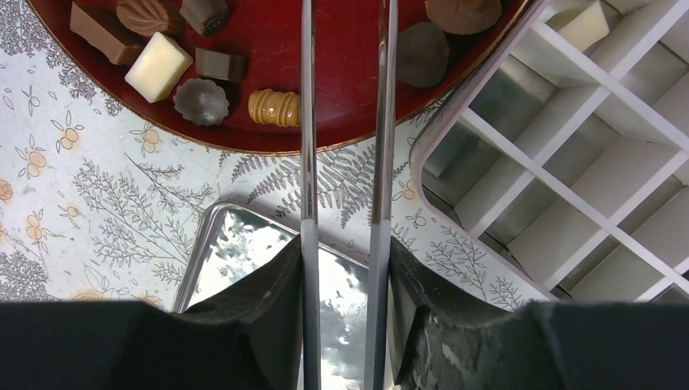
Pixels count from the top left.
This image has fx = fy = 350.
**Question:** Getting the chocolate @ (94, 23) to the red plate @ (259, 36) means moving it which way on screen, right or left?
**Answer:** Right.

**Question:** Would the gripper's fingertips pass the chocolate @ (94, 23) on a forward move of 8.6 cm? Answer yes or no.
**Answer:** No.

